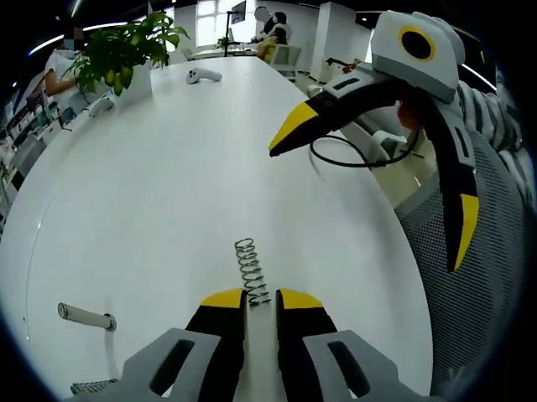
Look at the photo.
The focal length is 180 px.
the spring measured width:
1.7 cm
sensor-to-spring distance:
13.2 cm
